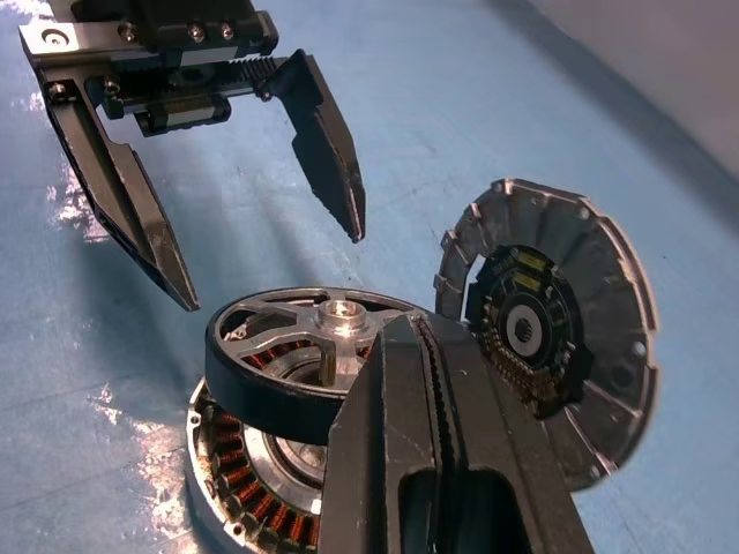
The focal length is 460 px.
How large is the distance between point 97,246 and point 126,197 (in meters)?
0.081

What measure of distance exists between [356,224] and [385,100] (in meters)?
0.214

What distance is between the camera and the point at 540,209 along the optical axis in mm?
123

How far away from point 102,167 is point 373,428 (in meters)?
0.123

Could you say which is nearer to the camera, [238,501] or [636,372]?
[636,372]

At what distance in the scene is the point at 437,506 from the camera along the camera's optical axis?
63 mm

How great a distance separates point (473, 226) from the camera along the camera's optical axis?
15.2 centimetres

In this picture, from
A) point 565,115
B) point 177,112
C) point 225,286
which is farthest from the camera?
point 565,115

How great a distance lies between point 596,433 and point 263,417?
0.082 metres

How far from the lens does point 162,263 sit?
141 mm

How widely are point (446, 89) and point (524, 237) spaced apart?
1.069ft

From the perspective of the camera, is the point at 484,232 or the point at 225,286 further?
the point at 225,286

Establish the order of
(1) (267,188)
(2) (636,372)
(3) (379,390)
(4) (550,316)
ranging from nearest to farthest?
(3) (379,390), (2) (636,372), (4) (550,316), (1) (267,188)

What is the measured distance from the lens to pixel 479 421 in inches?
2.63

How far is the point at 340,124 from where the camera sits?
0.185 m

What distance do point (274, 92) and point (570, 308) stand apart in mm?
148

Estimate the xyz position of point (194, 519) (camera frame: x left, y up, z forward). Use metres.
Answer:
(0.057, -0.082, 0.153)

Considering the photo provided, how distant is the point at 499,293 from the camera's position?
0.147 metres

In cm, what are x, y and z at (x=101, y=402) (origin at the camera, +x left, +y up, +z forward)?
(9.6, -4.5, 16.5)

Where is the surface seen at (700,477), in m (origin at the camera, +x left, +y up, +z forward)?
(-0.175, -0.103, 0.235)

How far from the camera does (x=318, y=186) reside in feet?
0.658

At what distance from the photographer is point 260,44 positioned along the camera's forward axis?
0.167 m

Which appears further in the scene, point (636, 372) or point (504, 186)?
point (504, 186)
